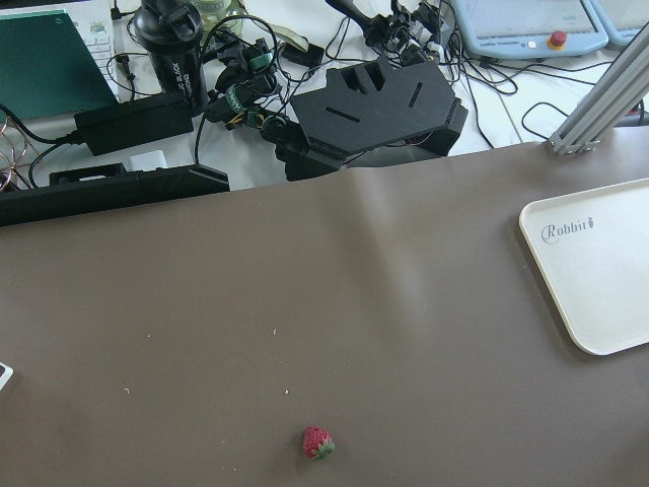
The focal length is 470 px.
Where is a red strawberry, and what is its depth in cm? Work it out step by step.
Location: (318, 445)
Edges: (302, 443), (333, 443)
Apparent size = 333 - 302 = 31 px
True size: about 3.3 cm
Distance from the camera = focal length * true size / apparent size = 470 * 3.3 / 31 = 50.0 cm
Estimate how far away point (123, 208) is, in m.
0.618
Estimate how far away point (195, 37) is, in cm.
67.2
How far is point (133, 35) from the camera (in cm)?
86.5
